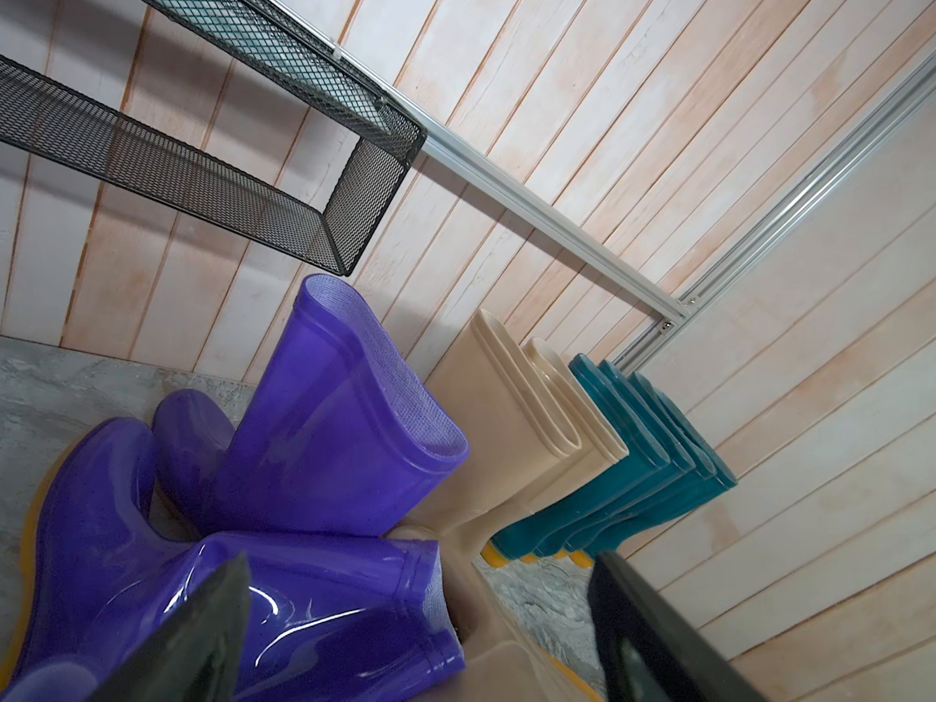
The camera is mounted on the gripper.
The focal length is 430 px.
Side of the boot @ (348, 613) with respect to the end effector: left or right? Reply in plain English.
With the gripper as reference, the boot @ (348, 613) sits to the left.
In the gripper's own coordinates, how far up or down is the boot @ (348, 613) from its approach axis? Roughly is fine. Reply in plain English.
In the end effector frame, the vertical misalignment between the approach axis and the boot @ (348, 613) is 0.17 m down.
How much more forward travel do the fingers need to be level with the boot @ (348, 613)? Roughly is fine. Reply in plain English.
Ignoring sideways offset, the boot @ (348, 613) is ahead of the fingertips along the tool axis by 0.09 m.
